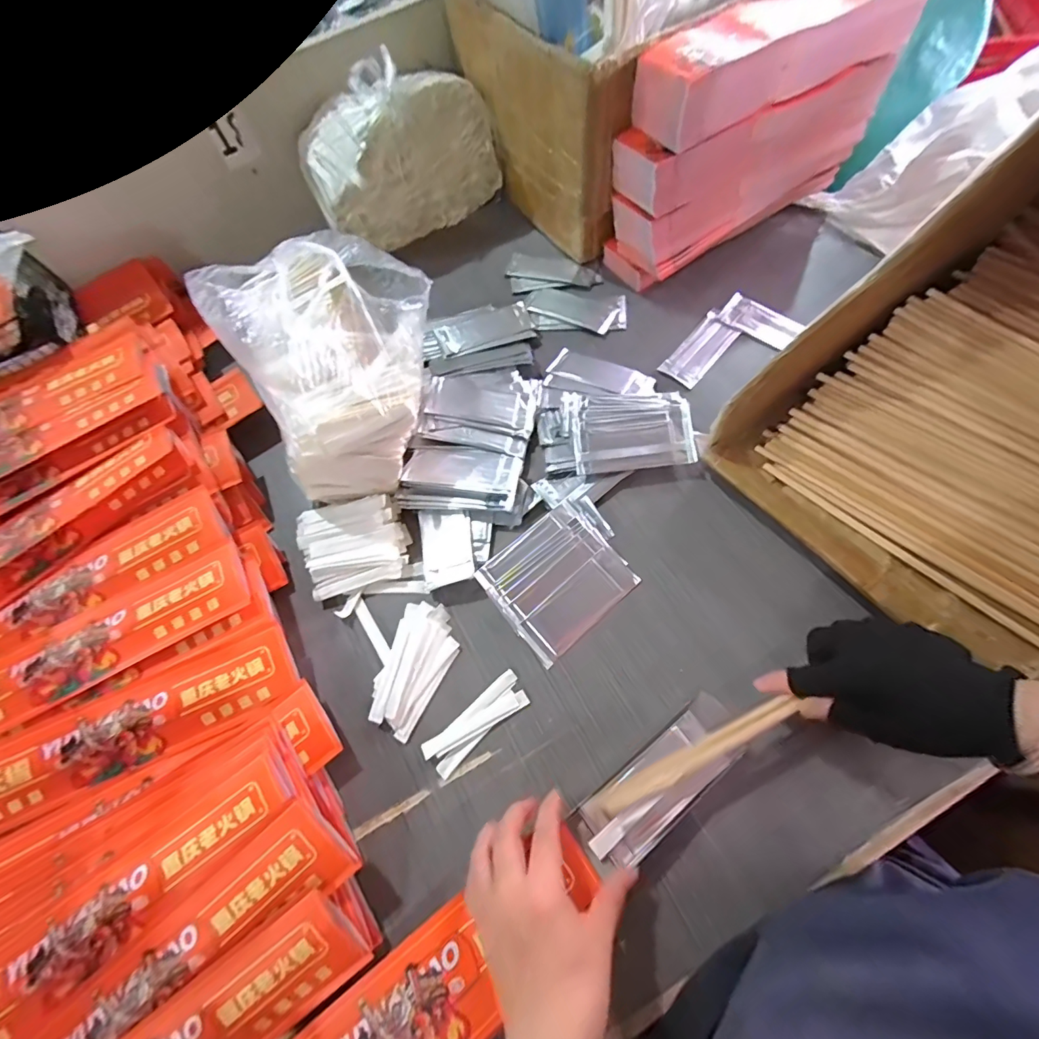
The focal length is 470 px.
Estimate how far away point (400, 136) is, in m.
0.595
